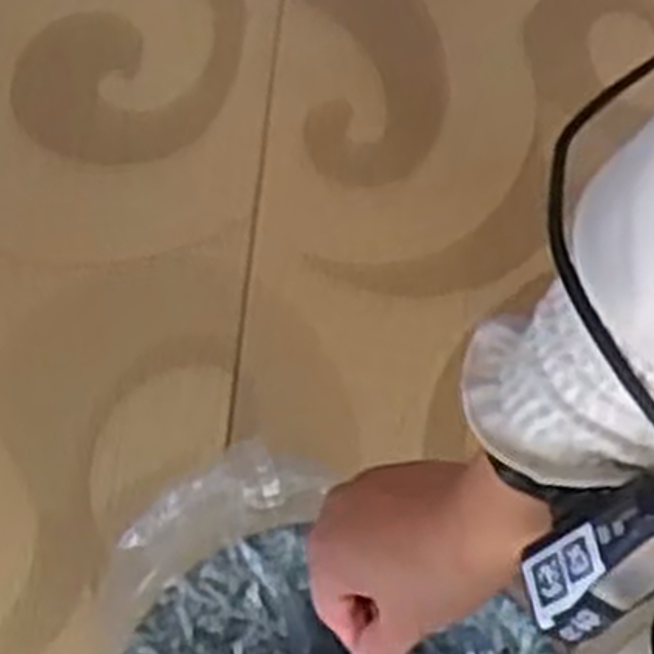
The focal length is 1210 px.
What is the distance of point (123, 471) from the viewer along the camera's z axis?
38.97 inches

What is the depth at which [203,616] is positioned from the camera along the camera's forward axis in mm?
705

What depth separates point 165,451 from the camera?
1.002 m

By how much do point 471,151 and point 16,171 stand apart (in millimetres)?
430

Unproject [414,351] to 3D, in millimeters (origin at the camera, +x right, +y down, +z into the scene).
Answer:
(74, 19, 1063)

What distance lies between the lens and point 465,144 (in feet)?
3.831

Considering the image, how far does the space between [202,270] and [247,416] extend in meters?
0.140

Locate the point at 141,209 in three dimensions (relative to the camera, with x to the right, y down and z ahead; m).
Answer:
(-0.169, -0.107, 1.097)

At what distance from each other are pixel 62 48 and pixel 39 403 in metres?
0.362

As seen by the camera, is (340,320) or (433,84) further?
(433,84)

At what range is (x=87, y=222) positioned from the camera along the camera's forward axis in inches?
42.70

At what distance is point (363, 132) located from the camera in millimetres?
1157

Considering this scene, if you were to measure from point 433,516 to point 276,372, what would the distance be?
1.785 ft

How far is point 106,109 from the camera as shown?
1139 mm

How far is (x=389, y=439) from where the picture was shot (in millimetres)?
1039

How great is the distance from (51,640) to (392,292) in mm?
410

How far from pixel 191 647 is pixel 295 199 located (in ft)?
1.669

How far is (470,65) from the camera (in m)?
1.207

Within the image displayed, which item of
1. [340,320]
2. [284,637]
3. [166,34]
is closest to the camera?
[284,637]

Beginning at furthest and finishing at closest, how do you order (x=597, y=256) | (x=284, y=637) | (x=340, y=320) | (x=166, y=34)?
(x=166, y=34), (x=340, y=320), (x=284, y=637), (x=597, y=256)

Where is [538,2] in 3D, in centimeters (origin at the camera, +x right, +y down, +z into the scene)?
(21.6, -33.2, 124.0)

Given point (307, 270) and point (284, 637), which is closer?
point (284, 637)

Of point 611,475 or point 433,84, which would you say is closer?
point 611,475
